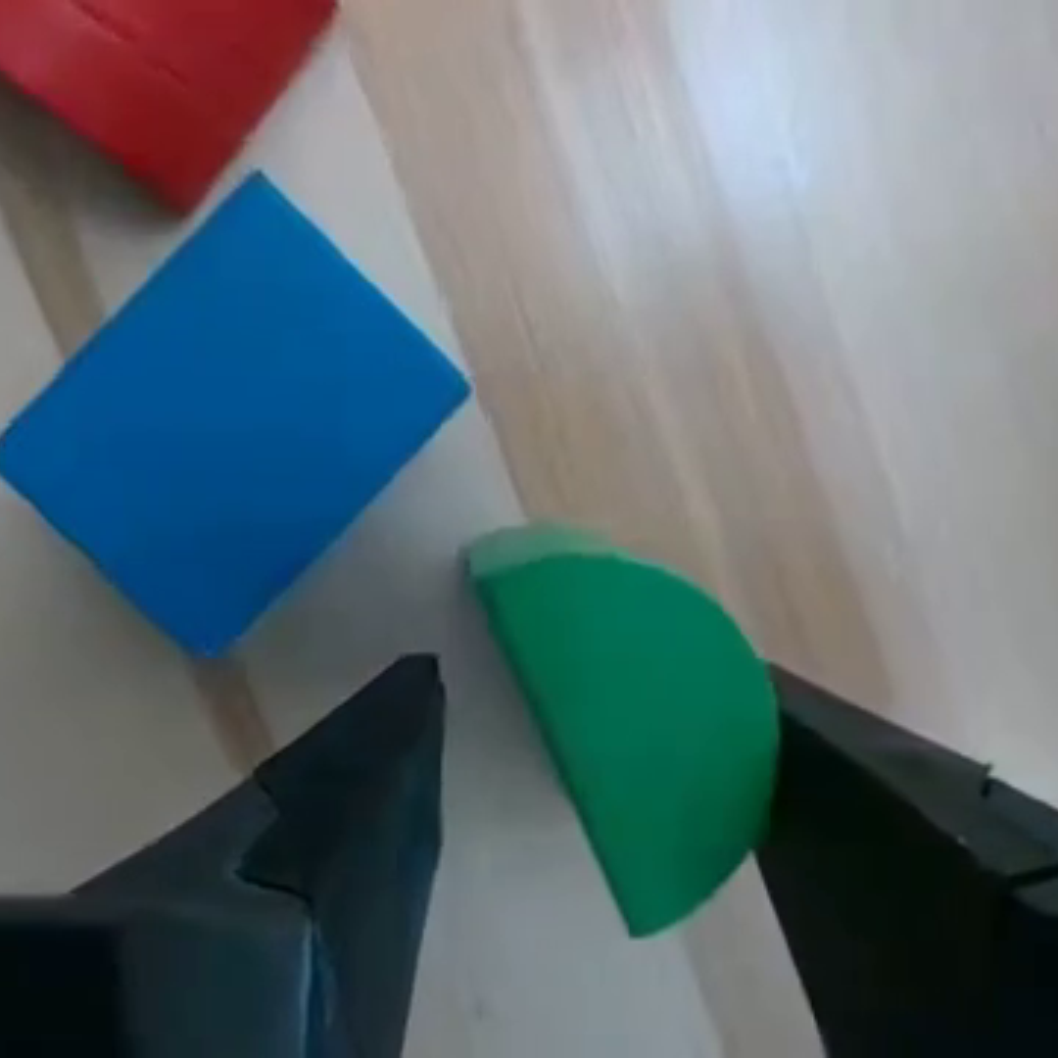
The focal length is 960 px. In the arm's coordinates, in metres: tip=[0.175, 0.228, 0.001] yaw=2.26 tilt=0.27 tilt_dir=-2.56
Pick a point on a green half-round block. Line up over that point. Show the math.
Green half-round block: pixel (636, 709)
Where the gripper would land: (592, 698)
Gap right in the picture ~ 0.000 m
Gap up in the picture ~ 0.005 m
Picture right, in the arm's axes = (cos(yaw), sin(yaw)) = (cos(2.26), sin(2.26)) = (-0.636, 0.772)
Picture up, in the arm's axes = (-sin(yaw), cos(yaw)) = (-0.772, -0.636)
Move = gap right * picture right + gap up * picture up = 0.000 * (-0.636, 0.772) + 0.005 * (-0.772, -0.636) = (-0.004, -0.003) m
New position = tip + move = (0.175, 0.228) + (-0.004, -0.003) = (0.171, 0.225) m
Distance to move = sqrt((-0.004)**2 + (-0.003)**2) = 0.005 m
Lined up before the move (within 0.02 m)? 0.005 < 0.02, so yes
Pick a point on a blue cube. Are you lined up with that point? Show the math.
Blue cube: pixel (230, 409)
Where the gripper would land: (592, 698)
Gap right in the picture ~ -0.037 m
Gap up in the picture ~ 0.032 m
Picture right, in the arm's axes = (cos(yaw), sin(yaw)) = (cos(2.26), sin(2.26)) = (-0.636, 0.772)
Picture up, in the arm's axes = (-sin(yaw), cos(yaw)) = (-0.772, -0.636)
Move = gap right * picture right + gap up * picture up = -0.037 * (-0.636, 0.772) + 0.032 * (-0.772, -0.636) = (-0.001, -0.049) m
New position = tip + move = (0.175, 0.228) + (-0.001, -0.049) = (0.174, 0.179) m
Distance to move = sqrt((-0.001)**2 + (-0.049)**2) = 0.049 m
Lined up (within 0.02 m)? 0.049 >= 0.02, so no
